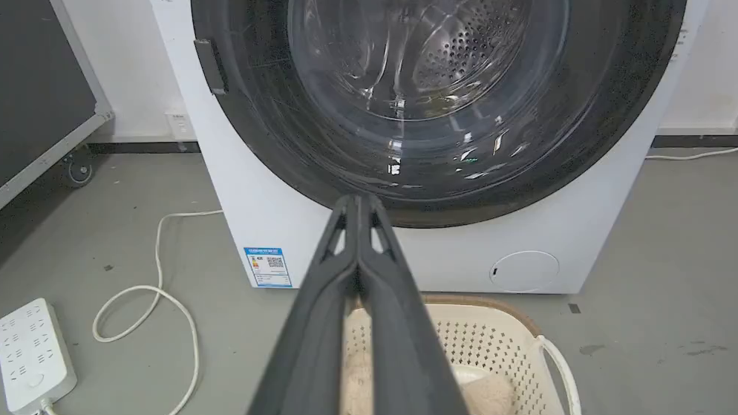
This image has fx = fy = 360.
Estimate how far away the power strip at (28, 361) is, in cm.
60.4
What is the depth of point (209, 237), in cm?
87.1
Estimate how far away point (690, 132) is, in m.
1.007
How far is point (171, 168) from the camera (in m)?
1.138
